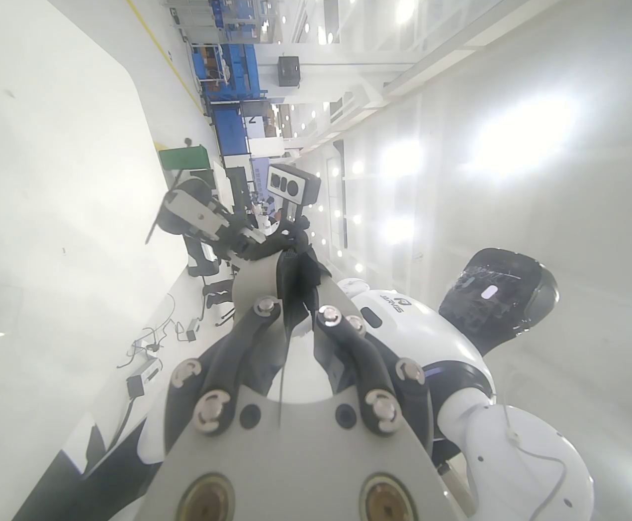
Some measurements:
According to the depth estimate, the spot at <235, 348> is 7.9 cm from the camera.
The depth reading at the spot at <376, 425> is 6.1 cm.
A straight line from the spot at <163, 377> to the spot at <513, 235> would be 378.1 cm long.
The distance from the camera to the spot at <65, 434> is 24.0 cm.
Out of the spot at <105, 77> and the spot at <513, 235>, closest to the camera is the spot at <105, 77>.
